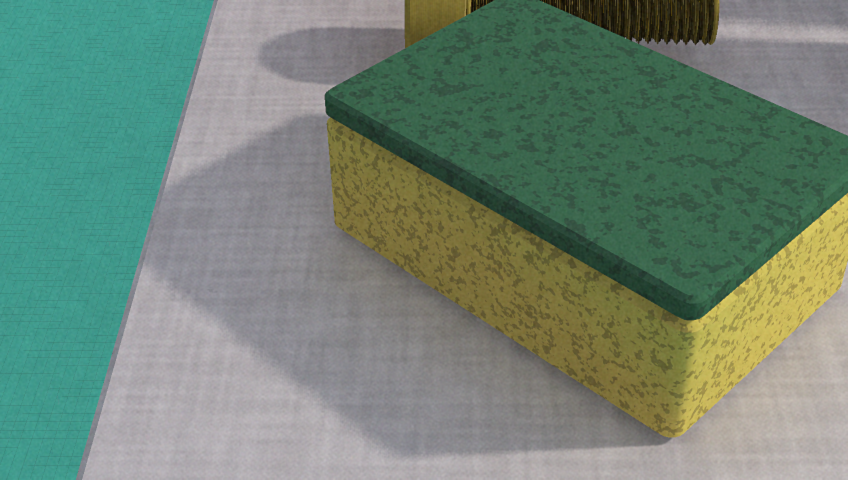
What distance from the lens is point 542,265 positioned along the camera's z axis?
0.243m

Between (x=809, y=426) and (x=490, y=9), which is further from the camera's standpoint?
(x=490, y=9)

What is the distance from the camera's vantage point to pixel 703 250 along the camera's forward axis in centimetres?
22.8

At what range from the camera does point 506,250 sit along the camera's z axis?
249 millimetres

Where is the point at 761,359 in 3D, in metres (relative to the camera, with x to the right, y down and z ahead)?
(0.069, 0.024, 0.255)

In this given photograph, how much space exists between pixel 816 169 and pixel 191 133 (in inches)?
6.29

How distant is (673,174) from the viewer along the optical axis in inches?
9.66

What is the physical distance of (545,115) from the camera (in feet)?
0.859

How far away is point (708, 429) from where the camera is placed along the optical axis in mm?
245

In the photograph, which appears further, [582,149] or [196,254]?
[196,254]

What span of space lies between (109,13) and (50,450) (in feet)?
3.073

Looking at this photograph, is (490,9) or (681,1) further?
(681,1)

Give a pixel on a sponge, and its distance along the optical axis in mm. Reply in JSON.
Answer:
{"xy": [594, 202], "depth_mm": 239}

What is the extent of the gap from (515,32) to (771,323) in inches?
3.51

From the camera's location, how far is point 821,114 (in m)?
0.327

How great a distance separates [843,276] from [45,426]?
120.7 centimetres

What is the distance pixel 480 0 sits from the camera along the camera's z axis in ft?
1.107

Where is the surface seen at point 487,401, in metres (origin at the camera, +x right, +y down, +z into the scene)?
(0.013, 0.032, 0.251)
